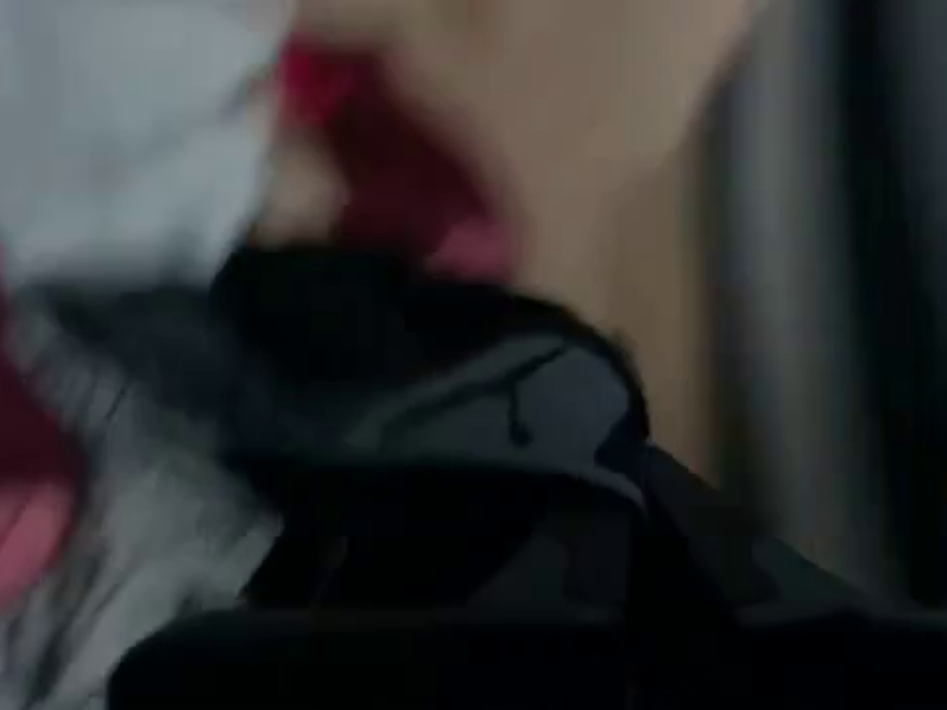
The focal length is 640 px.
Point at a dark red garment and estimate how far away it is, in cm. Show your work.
Location: (419, 213)
Edges: (283, 58), (469, 277)
Size in the image = sqrt((469 - 283)**2 + (277 - 58)**2) = 287 px
Real size ~ 13.4 cm
Distance = focal length * real size / size in the image = 640 * 13.4 / 287 = 29.9 cm
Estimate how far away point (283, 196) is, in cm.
29.9
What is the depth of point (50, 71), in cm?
25.7
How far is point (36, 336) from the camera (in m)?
0.214
